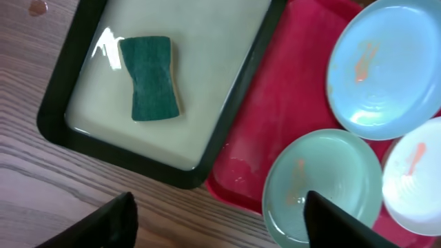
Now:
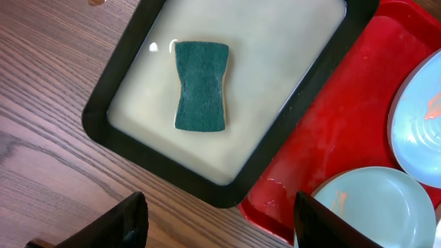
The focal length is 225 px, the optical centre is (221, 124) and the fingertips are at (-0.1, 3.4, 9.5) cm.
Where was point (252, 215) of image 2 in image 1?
[221, 194]
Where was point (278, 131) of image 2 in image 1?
[230, 110]
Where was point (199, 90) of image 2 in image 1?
[149, 81]
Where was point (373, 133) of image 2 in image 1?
[315, 101]
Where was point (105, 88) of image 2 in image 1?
[58, 92]
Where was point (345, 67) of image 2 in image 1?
[280, 46]
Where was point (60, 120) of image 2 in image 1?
[18, 132]
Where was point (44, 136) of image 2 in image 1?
[2, 151]
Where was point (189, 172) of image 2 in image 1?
[155, 163]
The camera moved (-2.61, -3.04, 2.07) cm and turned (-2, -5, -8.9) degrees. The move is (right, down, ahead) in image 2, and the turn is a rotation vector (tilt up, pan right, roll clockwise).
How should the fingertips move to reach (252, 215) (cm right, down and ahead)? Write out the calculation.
Match in image 1: (221, 194)
Lens distortion: small
Without the rotation = (221, 194) rotated by (2, 5, 8.9) degrees = (230, 186)
Parallax in y = 186 − 215 = -29 px
Pixels from centre = 186 − 124 = 62 px
Depth = (focal length × move down − pixels from centre × move ahead) / parallax = (225 × (-3.04) − 62 × 2.07) / (-29) = (-684 − 128.34) / (-29) = -812.34 / (-29) = 28.0 cm
Right of the camera = (x − centre x) × depth / focal length = (252 − 221) × 28.0 / 225 = 3.9 cm
Down from the camera = (y − centre y) × depth / focal length = (215 − 124) × 28.0 / 225 = 11.3 cm
From the fingertips = (right, down, depth) − fingertips = (3.9, 11.3, 28.0) − (-0.1, 3.4, 9.5) = (4.0, 7.9, 18.5) cm
Would closing now pinch that exact spot? no
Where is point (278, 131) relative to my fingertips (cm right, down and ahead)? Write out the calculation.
Match in image 1: (230, 110)
Lens distortion: small
Without the rotation = (230, 110) rotated by (2, 5, 8.9) degrees = (252, 105)
Parallax in x = 252 − 278 = -26 px
Pixels from centre = 252 − 221 = 31 px
Depth = (focal length × move right − pixels from centre × move ahead) / parallax = (225 × (-2.61) − 31 × 2.07) / (-26) = (-587.25 − 64.17) / (-26) = -651.42 / (-26) = 25.1 cm
Right of the camera = (x − centre x) × depth / focal length = (278 − 221) × 25.1 / 225 = 6.4 cm
Down from the camera = (y − centre y) × depth / focal length = (131 − 124) × 25.1 / 225 = 0.8 cm
From the fingertips = (right, down, depth) − fingertips = (6.4, 0.8, 25.1) − (-0.1, 3.4, 9.5) = (6.5, -2.6, 15.6) cm
Would closing now pinch that exact spot? no
